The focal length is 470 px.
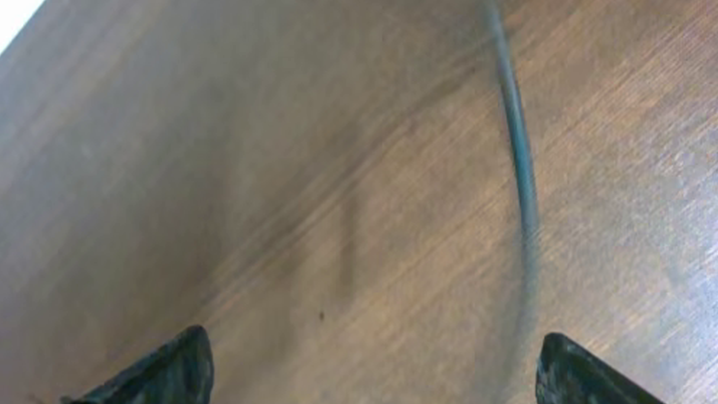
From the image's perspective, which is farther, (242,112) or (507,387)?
(242,112)

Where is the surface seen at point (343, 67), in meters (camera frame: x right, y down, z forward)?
(-0.012, -0.105, 0.364)

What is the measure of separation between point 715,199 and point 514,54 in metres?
0.150

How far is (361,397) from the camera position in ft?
1.062

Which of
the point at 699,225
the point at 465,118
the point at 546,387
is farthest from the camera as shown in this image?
the point at 465,118

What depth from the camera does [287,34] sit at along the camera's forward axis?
39.0cm

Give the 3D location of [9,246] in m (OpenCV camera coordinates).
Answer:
(-0.350, 0.044, 0.484)

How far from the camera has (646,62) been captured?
0.282m

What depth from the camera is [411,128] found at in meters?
0.336

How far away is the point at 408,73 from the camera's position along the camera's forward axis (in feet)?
1.123

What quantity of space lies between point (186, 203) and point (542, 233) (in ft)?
0.936

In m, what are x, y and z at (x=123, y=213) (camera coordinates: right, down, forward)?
(-0.211, 0.010, 0.431)

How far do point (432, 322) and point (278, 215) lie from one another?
0.465ft

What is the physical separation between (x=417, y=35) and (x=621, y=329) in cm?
23.9

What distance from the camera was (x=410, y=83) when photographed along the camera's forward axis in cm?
34.1

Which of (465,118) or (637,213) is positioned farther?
(465,118)

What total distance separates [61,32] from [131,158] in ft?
0.626

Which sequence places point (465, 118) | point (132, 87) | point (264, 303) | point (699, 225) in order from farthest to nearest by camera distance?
point (132, 87), point (264, 303), point (465, 118), point (699, 225)

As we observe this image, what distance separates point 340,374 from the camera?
331 millimetres

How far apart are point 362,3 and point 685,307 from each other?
30.3 cm

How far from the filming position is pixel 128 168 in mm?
437

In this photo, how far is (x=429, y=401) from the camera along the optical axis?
0.306 meters

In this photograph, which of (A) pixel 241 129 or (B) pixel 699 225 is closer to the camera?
(B) pixel 699 225
